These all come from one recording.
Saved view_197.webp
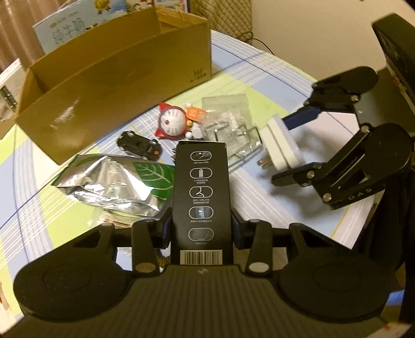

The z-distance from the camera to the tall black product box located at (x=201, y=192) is 0.136 metres.
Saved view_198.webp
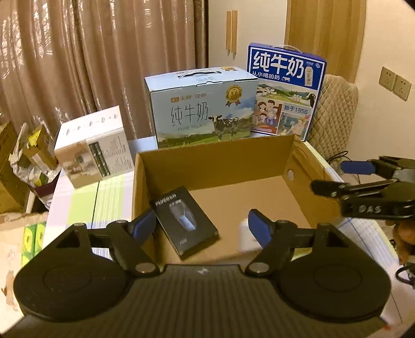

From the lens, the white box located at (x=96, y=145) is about 0.390 metres away.
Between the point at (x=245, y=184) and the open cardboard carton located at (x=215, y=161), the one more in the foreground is the open cardboard carton located at (x=215, y=161).
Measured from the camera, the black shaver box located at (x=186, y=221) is 0.329 metres away.
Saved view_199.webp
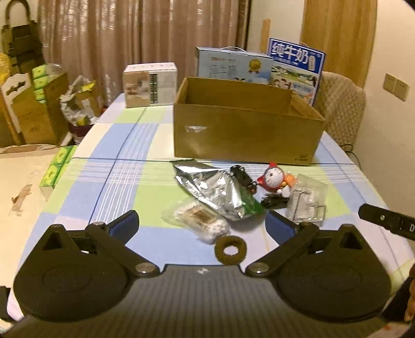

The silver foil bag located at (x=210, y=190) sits 0.325 metres from the camera.
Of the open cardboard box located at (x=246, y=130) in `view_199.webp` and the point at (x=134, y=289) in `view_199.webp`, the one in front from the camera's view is the point at (x=134, y=289) in `view_199.webp`.
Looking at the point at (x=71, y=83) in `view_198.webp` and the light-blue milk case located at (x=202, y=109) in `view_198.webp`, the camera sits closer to the light-blue milk case located at (x=202, y=109) in `view_198.webp`.
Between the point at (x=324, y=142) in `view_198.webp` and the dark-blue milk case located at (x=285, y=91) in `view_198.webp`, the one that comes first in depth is the dark-blue milk case located at (x=285, y=91) in `view_198.webp`.
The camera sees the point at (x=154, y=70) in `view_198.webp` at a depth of 1.189 metres.
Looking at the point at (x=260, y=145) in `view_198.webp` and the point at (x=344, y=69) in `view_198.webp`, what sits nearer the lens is the point at (x=260, y=145) in `view_198.webp`.
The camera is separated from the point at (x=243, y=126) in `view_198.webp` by 0.532 metres.
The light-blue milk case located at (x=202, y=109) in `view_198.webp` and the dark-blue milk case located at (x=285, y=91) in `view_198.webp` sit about 0.254 metres from each other.
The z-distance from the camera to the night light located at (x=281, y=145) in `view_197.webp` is 0.170 metres.
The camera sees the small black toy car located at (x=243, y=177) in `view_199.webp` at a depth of 0.367 metres.
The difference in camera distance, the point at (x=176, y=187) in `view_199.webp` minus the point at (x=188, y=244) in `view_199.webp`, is 0.094 metres.
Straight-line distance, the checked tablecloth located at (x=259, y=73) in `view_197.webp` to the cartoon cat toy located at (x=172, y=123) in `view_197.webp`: 0.247 metres.
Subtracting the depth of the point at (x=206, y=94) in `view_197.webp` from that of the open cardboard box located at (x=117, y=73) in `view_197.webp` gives -0.111 metres.
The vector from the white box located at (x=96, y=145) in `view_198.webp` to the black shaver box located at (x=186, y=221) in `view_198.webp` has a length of 0.261 metres.
